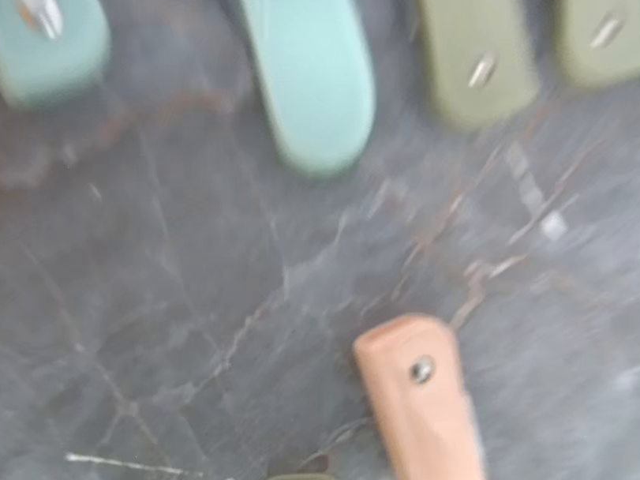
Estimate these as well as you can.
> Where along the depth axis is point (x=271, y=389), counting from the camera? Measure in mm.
Looks like 114 mm.
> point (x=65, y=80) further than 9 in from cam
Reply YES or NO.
NO.
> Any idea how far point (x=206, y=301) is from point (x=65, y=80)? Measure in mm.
That's roughly 46 mm.
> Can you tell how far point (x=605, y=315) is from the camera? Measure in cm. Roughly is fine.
Depth: 14 cm.
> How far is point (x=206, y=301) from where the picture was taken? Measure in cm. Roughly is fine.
About 11 cm from the camera.
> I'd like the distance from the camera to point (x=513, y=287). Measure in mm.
Approximately 129 mm.
